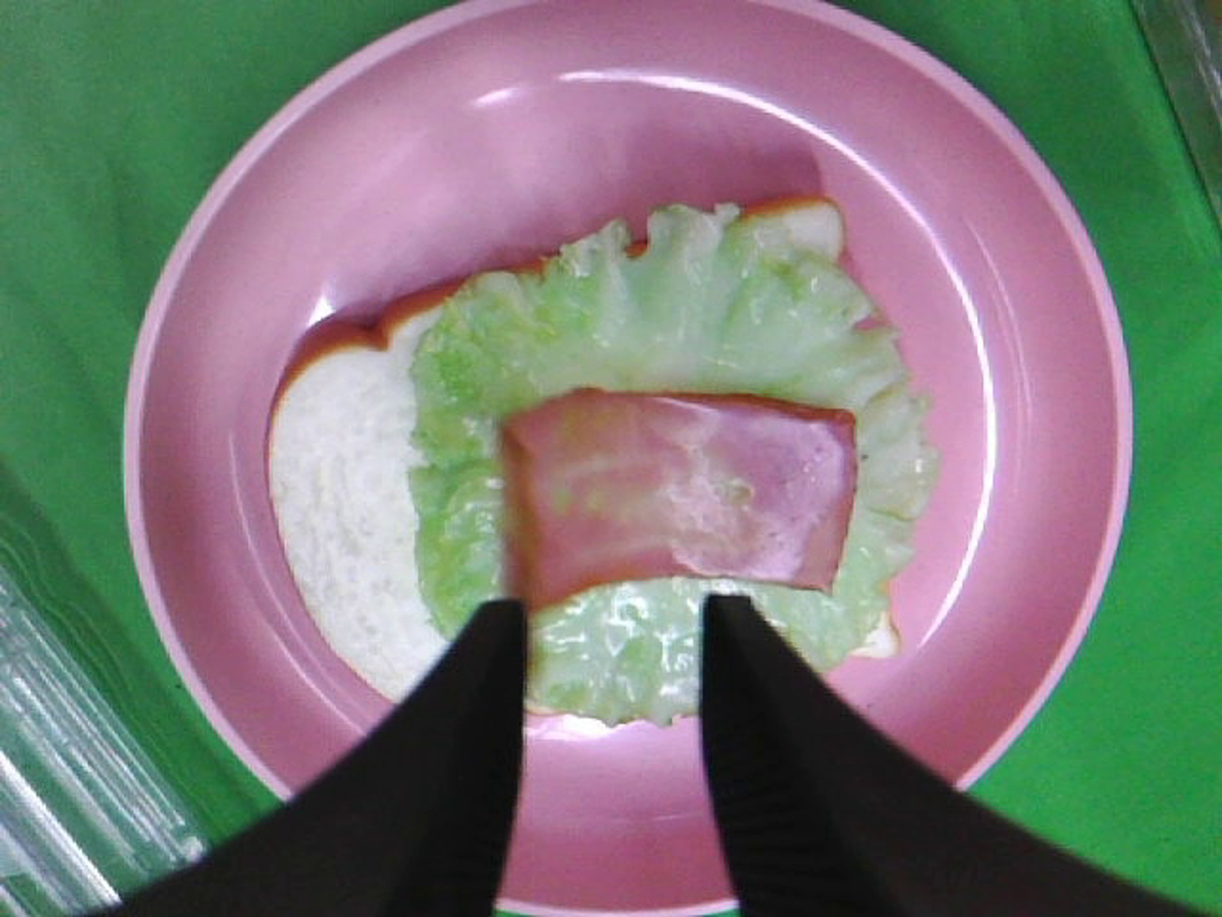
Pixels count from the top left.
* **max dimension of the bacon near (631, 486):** 7.4 centimeters
